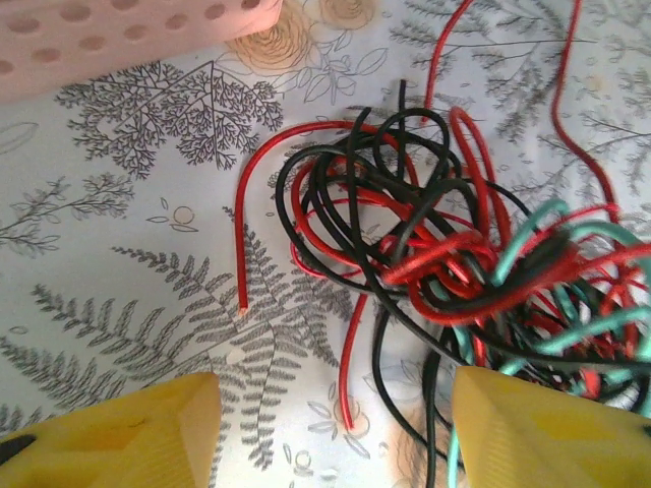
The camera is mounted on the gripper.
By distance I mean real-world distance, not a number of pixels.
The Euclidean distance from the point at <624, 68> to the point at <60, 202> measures 11.3 in.
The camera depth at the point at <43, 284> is 5.5 in.
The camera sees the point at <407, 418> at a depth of 6.3 in.
